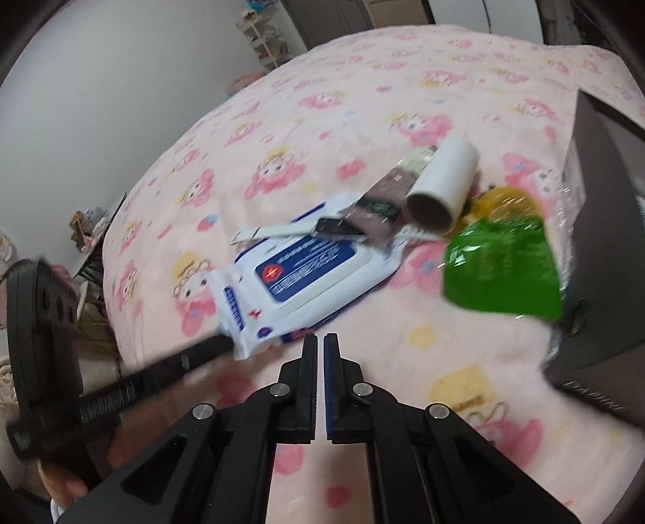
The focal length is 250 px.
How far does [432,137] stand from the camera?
0.763 feet

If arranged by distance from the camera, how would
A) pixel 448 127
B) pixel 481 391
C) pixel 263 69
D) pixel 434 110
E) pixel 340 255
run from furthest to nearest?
pixel 263 69 > pixel 434 110 > pixel 448 127 > pixel 340 255 > pixel 481 391

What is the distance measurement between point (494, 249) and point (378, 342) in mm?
97

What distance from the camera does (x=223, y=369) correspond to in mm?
180

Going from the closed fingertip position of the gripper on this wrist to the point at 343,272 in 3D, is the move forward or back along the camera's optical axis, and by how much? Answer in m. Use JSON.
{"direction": "forward", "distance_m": 0.055}

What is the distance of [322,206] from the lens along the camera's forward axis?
0.233 meters

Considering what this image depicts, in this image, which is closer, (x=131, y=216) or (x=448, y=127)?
(x=448, y=127)

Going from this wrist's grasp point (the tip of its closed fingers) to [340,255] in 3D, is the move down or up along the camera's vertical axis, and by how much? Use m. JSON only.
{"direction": "up", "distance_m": 0.052}

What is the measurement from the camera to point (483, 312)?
13.6cm

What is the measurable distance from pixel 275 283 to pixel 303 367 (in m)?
0.103

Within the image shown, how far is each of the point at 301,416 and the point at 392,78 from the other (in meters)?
0.538

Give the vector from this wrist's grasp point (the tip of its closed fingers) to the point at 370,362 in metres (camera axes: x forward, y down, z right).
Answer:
(0.020, 0.018, 0.032)

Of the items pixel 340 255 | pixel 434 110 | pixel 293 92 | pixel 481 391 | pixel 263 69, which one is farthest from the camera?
pixel 263 69

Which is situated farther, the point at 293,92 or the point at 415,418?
the point at 293,92

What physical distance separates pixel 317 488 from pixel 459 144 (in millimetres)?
288

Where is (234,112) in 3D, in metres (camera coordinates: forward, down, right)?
(0.547, -0.448, -0.230)

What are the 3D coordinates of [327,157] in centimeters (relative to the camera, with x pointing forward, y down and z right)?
(27.1, -14.0, 1.0)

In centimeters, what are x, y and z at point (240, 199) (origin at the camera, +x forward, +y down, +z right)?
(29.2, -9.6, -9.9)

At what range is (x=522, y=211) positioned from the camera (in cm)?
12.1

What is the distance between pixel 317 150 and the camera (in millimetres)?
286

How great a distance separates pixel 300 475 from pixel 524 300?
7.32 inches

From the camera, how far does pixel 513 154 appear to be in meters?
0.177

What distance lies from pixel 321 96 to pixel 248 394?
49.3 centimetres

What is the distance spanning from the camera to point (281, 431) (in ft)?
0.219

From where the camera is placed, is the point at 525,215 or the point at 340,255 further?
the point at 340,255

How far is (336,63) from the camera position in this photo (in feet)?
1.751

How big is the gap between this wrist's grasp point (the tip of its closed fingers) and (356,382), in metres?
0.045
